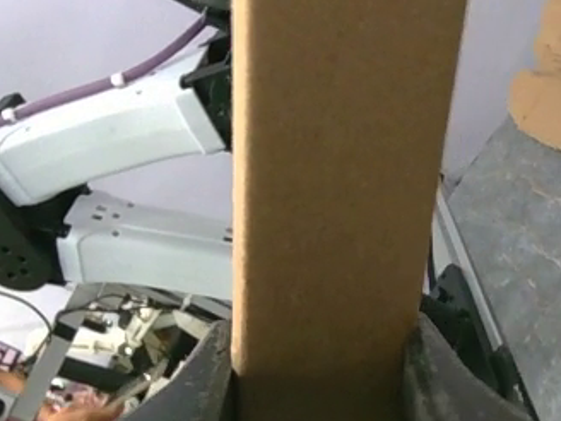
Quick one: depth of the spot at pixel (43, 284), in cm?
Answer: around 58.8cm
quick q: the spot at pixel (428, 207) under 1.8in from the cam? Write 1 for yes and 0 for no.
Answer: 0
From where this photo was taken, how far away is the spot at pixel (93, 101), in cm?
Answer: around 49.9cm
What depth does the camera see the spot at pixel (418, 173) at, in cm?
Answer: around 10.6cm
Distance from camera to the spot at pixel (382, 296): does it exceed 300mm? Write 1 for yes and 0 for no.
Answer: 0
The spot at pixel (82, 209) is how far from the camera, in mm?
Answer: around 579mm
